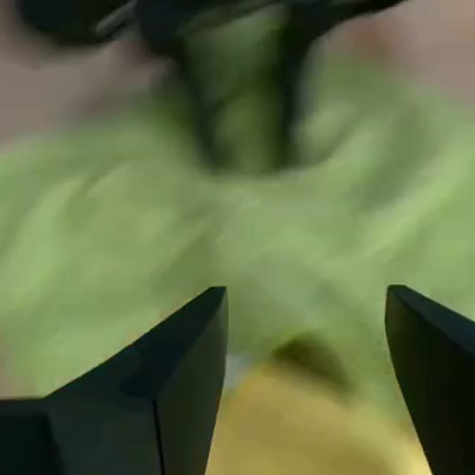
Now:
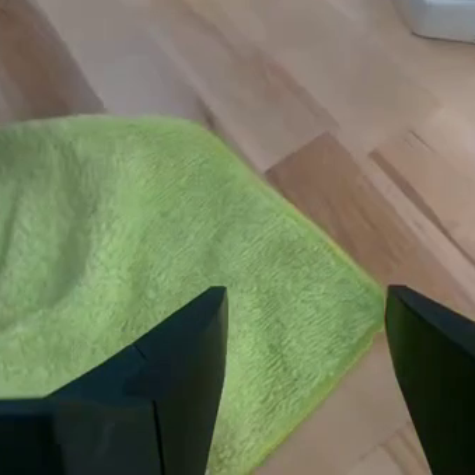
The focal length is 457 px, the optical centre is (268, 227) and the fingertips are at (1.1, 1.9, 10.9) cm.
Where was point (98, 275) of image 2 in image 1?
[394, 214]
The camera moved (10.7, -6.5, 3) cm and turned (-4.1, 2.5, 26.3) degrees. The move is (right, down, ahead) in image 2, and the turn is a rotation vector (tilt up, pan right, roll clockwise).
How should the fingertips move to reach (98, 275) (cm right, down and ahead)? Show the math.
In image 1: (394, 214)
Lens distortion: small
Without the rotation = (394, 214) rotated by (4.1, -2.5, -26.3) degrees = (348, 133)
Parallax in x = 348 - 98 = 250 px
Pixels from centre = 348 - 268 = 80 px
Depth = (focal length * move right - pixels from centre * move ahead) / parallax = (457 * 10.7 - 80 * 3) / 250 = (4889.9 - 240) / 250 = 4649.9 / 250 = 18.6 cm
Right of the camera = (x - centre x) * depth / focal length = (98 - 268) * 18.6 / 457 = -6.9 cm
Down from the camera = (y - centre y) * depth / focal length = (275 - 227) * 18.6 / 457 = 2.0 cm
Offset = (right, down, depth) - fingertips = (-6.9, 2.0, 18.6) - (1.1, 1.9, 10.9) = (-8.0, 0.1, 7.7) cm
Is that point where the fingertips would close? no
